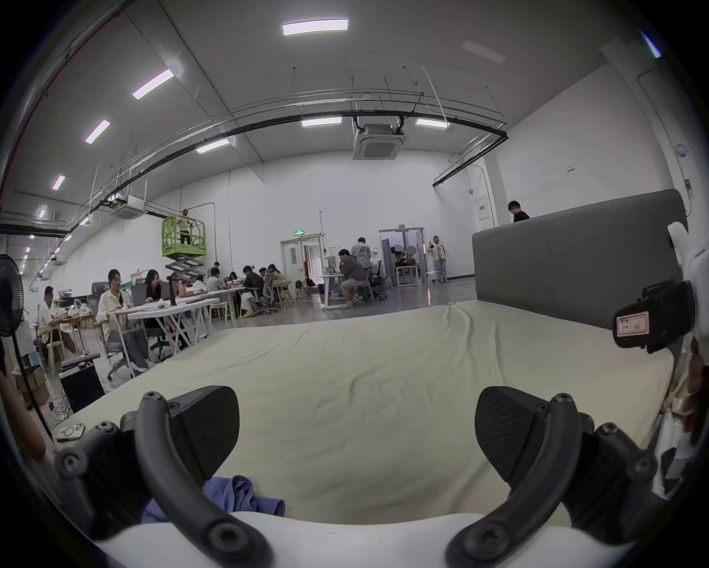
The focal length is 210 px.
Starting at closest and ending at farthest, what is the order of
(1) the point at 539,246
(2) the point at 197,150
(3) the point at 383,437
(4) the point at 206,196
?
(3) the point at 383,437 < (1) the point at 539,246 < (2) the point at 197,150 < (4) the point at 206,196

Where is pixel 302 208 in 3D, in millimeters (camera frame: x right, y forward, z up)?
(-1851, 6932, 2680)

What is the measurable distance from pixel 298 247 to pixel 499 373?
7.178 metres

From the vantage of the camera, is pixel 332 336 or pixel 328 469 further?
pixel 332 336

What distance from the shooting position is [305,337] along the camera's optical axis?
107.6 cm

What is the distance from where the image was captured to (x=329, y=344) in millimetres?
945

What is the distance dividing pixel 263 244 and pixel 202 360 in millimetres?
6823

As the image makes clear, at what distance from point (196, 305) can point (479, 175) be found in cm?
909.9

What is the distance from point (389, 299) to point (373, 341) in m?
4.276

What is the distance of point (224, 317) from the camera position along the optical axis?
431.0 cm

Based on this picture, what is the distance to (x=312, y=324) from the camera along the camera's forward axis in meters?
1.353

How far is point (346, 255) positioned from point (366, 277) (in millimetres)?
624

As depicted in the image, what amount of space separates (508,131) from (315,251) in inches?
331.53

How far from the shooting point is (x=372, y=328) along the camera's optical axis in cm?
112.6

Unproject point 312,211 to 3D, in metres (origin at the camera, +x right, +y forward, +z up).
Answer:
(-1.481, 6.975, 2.565)

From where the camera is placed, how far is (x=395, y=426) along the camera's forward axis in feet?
1.227

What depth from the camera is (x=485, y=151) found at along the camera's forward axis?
4212mm

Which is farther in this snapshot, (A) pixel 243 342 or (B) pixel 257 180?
(B) pixel 257 180

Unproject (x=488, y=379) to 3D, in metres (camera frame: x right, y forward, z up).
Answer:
(0.363, 0.462, -0.257)

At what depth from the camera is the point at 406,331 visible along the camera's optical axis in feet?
3.239

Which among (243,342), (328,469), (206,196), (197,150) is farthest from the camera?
(206,196)

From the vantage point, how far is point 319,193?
6.947 metres

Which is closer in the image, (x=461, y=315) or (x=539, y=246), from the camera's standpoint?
(x=539, y=246)
